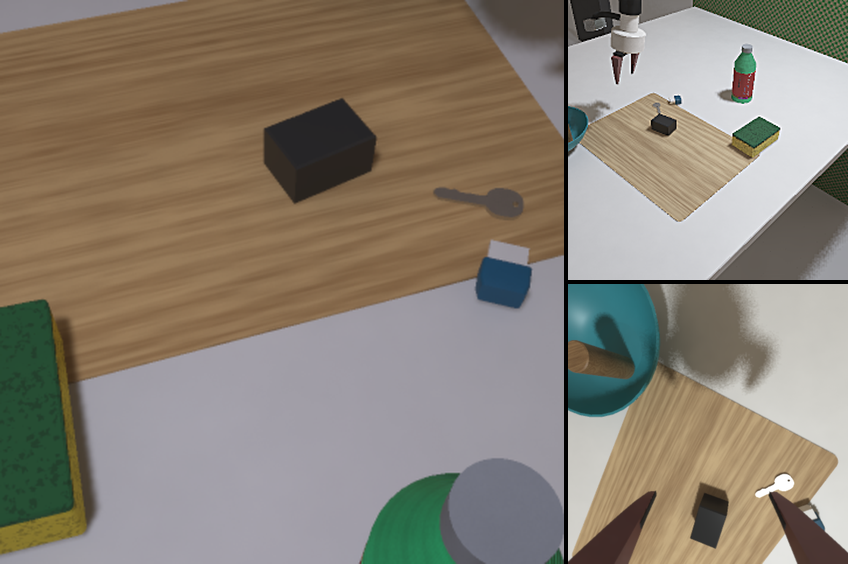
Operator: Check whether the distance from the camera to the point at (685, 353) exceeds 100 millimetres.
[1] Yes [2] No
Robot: 1
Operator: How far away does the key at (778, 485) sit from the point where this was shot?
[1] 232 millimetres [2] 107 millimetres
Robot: 1
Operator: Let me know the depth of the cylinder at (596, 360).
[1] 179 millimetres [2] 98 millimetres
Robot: 1
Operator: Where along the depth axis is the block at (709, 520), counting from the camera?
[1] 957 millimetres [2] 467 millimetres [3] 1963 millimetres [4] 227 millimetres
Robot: 4
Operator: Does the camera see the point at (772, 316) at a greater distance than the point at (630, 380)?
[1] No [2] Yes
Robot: 1
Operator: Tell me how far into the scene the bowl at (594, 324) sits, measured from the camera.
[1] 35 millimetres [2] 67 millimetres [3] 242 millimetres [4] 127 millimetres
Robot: 3
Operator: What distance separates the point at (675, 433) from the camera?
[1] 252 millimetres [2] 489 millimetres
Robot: 1
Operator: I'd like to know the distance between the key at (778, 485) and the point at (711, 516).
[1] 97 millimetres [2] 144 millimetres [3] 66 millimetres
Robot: 1
